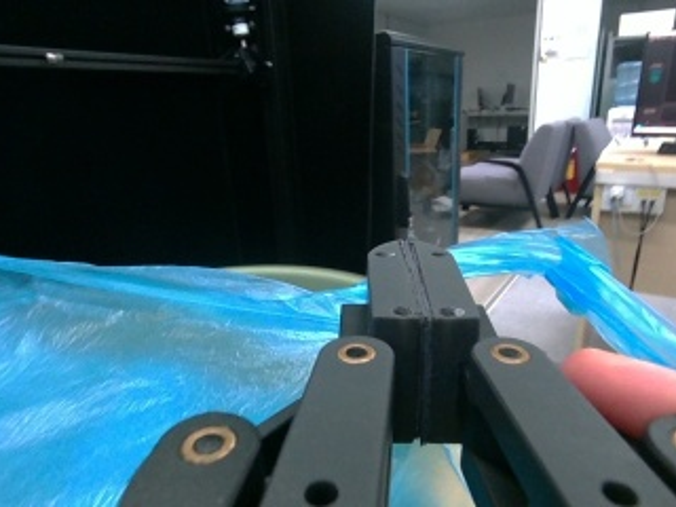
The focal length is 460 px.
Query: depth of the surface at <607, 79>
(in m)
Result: 4.214 m
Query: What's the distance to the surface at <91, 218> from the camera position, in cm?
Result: 117.4 cm
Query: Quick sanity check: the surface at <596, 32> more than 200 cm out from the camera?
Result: Yep
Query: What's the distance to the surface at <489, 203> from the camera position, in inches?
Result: 126.7 in
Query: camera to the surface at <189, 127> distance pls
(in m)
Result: 1.334 m
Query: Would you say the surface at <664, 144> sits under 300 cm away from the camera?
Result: Yep
